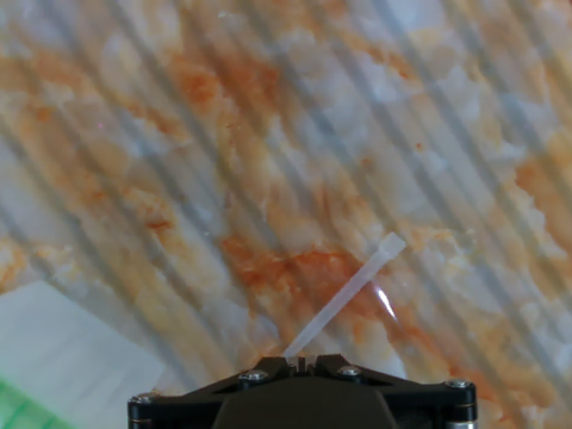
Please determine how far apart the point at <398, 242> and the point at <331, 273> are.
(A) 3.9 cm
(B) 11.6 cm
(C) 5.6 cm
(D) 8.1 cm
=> C
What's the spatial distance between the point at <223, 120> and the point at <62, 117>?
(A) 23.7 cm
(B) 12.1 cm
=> B
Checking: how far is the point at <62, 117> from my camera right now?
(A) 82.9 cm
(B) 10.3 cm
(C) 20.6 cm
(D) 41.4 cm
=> D
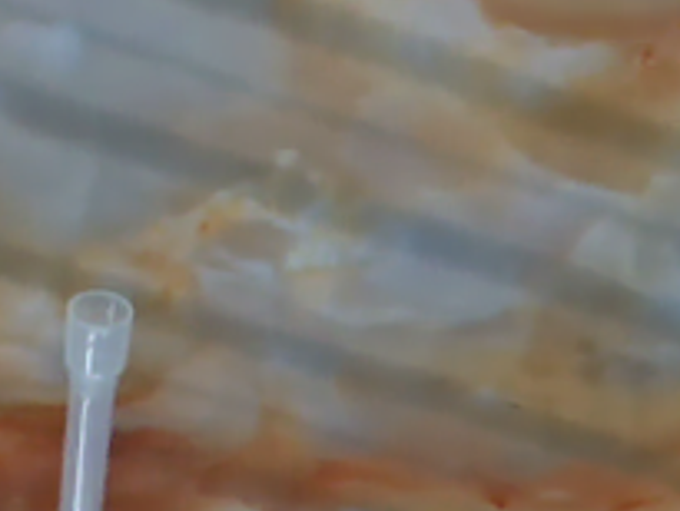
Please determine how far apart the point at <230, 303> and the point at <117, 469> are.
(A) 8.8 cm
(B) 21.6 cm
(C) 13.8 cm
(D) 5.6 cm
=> D
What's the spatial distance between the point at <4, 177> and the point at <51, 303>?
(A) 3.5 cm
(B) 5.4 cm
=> A
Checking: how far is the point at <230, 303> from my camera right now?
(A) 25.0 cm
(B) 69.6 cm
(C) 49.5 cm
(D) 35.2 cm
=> D
